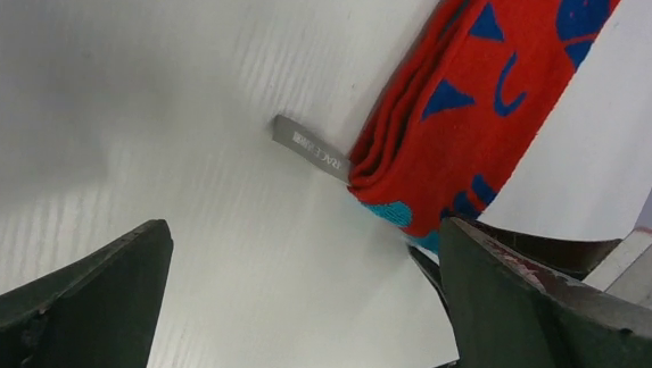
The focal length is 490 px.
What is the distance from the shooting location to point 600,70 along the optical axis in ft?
1.36

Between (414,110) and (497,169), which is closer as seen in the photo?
(414,110)

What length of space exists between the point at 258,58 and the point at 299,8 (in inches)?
1.02

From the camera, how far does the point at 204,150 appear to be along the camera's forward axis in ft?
0.60

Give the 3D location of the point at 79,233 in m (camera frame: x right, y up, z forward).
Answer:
(-0.082, -0.016, 0.161)

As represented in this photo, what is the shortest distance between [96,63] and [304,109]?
8.9 cm

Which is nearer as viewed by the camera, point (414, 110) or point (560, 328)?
point (560, 328)

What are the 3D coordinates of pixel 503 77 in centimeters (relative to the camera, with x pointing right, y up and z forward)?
(10.2, 6.1, 28.3)

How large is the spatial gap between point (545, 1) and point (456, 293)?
22.0cm

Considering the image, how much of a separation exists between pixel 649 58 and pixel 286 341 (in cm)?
46.0

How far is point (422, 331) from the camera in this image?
37.0 cm

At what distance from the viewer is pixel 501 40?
10.52 inches

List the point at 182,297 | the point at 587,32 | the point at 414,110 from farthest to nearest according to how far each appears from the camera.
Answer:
1. the point at 587,32
2. the point at 414,110
3. the point at 182,297

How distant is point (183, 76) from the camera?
0.17m

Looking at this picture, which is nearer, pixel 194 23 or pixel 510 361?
pixel 510 361

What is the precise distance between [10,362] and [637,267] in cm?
16.5

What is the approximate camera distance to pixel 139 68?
0.507ft

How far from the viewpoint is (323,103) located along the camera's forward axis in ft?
0.71

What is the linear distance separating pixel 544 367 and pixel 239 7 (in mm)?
144

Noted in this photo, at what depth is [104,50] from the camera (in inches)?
5.71

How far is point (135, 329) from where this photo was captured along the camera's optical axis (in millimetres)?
117

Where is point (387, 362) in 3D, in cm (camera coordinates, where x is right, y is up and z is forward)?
(4.3, -12.6, 35.0)

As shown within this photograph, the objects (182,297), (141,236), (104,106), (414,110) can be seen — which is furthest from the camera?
(414,110)
